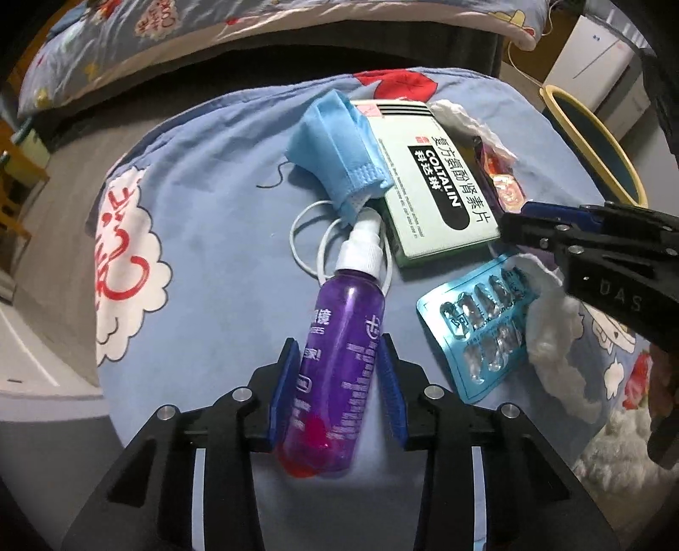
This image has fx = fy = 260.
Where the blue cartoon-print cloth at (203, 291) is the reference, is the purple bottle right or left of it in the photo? Right.
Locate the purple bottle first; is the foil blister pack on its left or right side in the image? Right.
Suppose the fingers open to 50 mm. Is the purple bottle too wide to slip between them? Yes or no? No.
